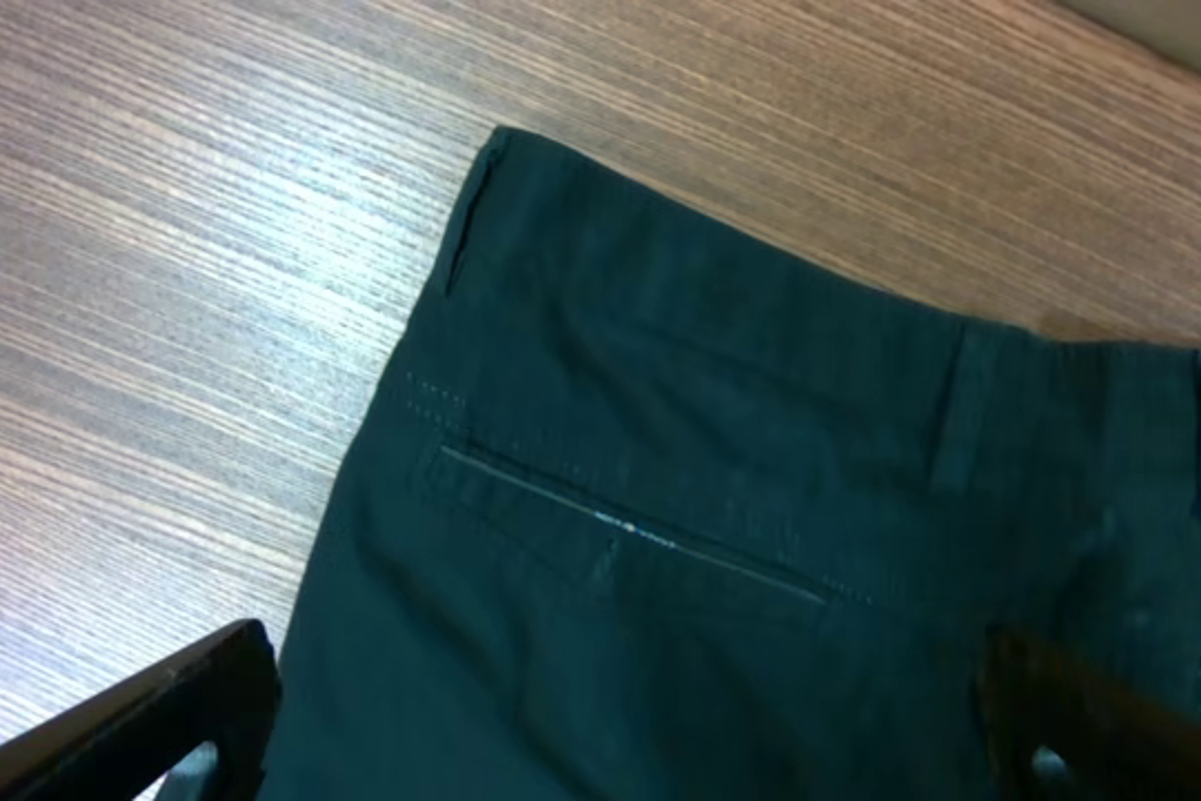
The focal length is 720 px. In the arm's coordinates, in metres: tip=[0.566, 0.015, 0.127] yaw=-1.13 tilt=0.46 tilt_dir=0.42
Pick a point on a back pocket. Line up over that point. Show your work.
Back pocket: at (652, 555)
Where the gripper would land: (623, 513)
Offset right in the picture: about 0.009 m
Offset up in the picture: about -0.013 m
Picture right, in the arm's axes = (cos(yaw), sin(yaw)) = (cos(-1.13), sin(-1.13)) = (0.427, -0.904)
Picture up, in the arm's axes = (-sin(yaw), cos(yaw)) = (0.904, 0.427)
Move = offset right * picture right + offset up * picture up = 0.009 * (0.427, -0.904) + (-0.013) * (0.904, 0.427) = (-0.008, -0.014) m
New position = tip + move = (0.566, 0.015) + (-0.008, -0.014) = (0.558, 0.001) m
Length of the move = sqrt((-0.008)^2 + (-0.014)^2) = 0.016 m
Lined up before the move (within 0.02 m)? 0.016 < 0.02, so yes
